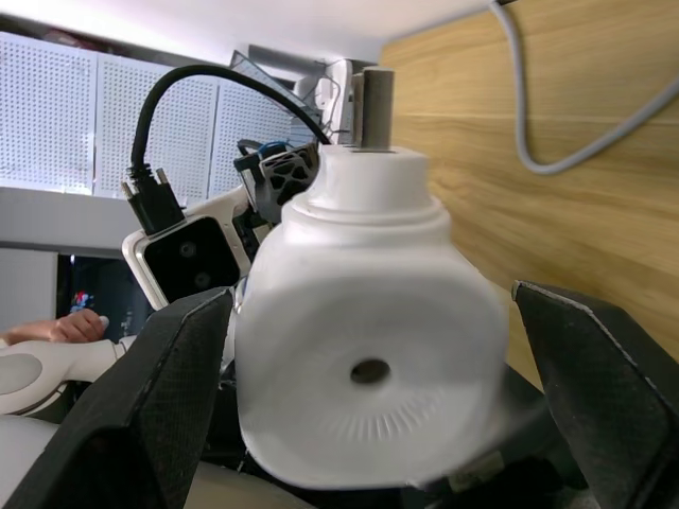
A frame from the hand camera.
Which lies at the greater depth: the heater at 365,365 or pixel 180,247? pixel 180,247
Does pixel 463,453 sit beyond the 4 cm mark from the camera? yes
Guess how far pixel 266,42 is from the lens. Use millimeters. 827 mm
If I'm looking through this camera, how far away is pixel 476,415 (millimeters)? 95 mm
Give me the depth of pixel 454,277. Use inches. 3 in
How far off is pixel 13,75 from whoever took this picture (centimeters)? 105 cm
